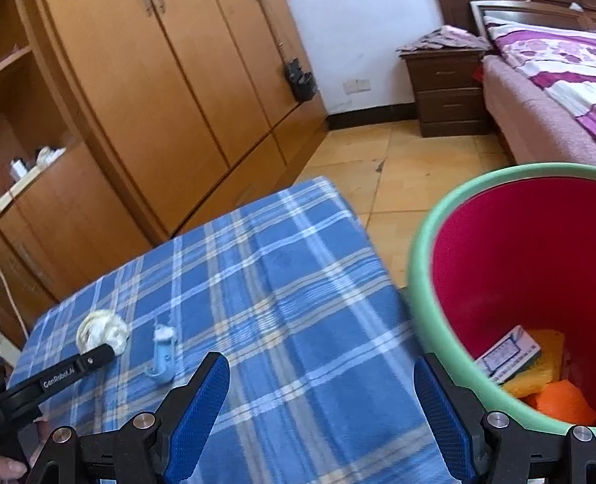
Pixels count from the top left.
Q: Tell me the distance between the camera and the surface at 323,26.
A: Its depth is about 1.67 meters.
Q: Distance from the surface at 285,309 to the surface at 323,26?
A: They're about 2.04 meters apart.
Q: the depth at the surface at 285,309?
A: It's roughly 0.24 meters from the lens.
Q: Is the camera closer to the surface at 418,126 than to the surface at 243,143? (yes/no)
A: No
Q: Straight-line distance, the surface at 243,143 to the surface at 443,20?
A: About 1.42 meters, straight-line.
Q: The surface at 443,20 vs the surface at 98,381: is the first one farther from the camera? (yes/no)
A: Yes
Q: Guess how far the surface at 98,180 is from the lens.
A: I'd say 0.75 meters.
